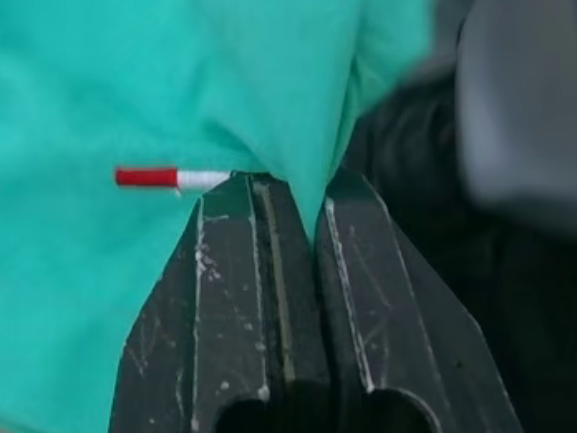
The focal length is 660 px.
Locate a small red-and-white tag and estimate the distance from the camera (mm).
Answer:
(169, 180), 120 mm

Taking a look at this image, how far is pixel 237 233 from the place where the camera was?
0.231 ft

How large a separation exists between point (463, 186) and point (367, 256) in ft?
0.842

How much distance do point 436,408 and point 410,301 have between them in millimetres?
11

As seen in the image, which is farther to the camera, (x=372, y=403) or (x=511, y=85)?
(x=511, y=85)

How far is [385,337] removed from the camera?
0.204 ft

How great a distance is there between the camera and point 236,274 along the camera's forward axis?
0.219 feet

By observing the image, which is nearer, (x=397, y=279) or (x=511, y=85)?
(x=397, y=279)

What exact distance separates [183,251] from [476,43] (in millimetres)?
268

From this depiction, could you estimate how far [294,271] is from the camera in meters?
0.069

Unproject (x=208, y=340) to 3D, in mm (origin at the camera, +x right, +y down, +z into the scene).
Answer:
(-7, 11, 61)

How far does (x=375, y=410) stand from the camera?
0.059 meters

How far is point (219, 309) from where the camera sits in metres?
0.064

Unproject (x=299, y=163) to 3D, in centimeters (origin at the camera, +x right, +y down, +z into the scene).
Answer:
(0.1, -0.6, 7.7)

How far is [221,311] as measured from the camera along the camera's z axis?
2.50 inches

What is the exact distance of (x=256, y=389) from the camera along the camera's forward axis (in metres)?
0.058
